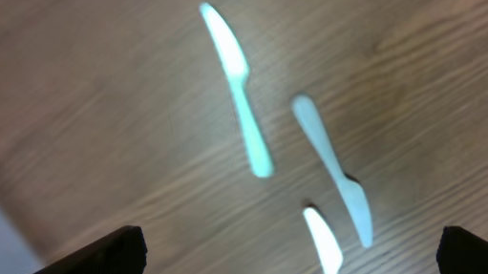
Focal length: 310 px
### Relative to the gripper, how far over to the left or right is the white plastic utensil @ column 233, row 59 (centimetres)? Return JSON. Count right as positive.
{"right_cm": -5.3}

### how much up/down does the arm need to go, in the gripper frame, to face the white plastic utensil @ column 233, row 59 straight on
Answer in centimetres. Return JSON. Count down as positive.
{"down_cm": -0.9}

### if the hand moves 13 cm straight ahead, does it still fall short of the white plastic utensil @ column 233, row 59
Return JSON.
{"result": true}

